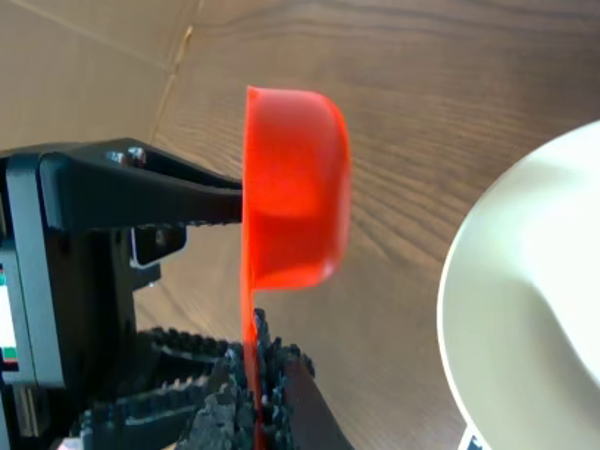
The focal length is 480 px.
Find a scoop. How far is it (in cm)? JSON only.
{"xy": [297, 153], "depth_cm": 10.7}
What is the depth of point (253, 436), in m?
0.068
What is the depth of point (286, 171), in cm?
10.6
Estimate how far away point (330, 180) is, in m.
0.108
